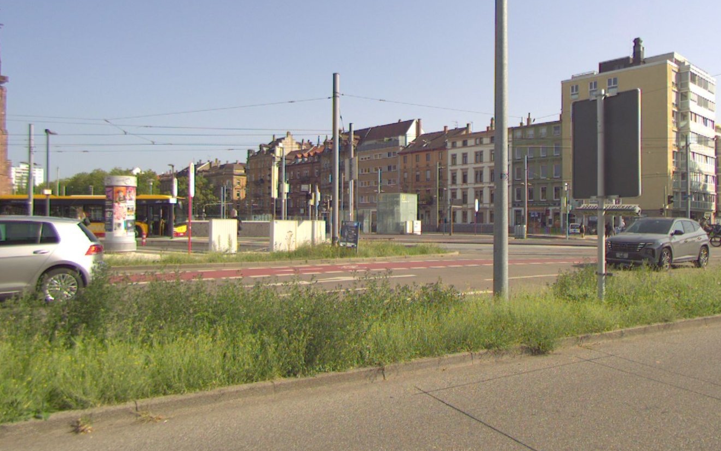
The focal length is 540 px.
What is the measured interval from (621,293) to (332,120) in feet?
52.9

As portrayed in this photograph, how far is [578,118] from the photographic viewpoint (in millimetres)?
8715

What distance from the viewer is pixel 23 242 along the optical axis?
9100mm

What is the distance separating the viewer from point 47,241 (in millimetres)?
9154

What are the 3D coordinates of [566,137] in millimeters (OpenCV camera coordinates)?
(3487, -1434, 8889)

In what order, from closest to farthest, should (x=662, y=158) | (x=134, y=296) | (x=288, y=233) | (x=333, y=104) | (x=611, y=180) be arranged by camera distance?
(x=134, y=296) < (x=611, y=180) < (x=288, y=233) < (x=333, y=104) < (x=662, y=158)

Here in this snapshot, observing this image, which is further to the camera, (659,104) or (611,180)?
(659,104)

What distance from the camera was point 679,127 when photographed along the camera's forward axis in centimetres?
7363

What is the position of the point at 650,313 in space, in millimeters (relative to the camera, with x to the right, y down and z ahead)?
(3714, 1083, 6761)

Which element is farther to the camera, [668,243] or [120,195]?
[120,195]

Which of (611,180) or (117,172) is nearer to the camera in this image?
(611,180)

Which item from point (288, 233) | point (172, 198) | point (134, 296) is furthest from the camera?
point (172, 198)

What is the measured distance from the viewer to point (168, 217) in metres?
37.0

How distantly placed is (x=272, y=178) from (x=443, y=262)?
10.6m

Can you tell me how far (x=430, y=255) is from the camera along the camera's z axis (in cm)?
1888

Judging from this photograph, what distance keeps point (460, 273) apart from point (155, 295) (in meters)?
8.88

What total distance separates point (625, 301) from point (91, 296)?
6.26 meters

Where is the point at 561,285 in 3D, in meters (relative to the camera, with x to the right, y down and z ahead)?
(3.73, 1.06, 9.82)

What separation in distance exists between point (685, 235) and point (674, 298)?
11.8m

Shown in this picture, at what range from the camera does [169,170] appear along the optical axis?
34665 millimetres

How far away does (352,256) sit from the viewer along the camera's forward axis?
59.1 feet

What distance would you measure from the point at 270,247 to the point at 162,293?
12.4 m

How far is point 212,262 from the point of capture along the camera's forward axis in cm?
1602
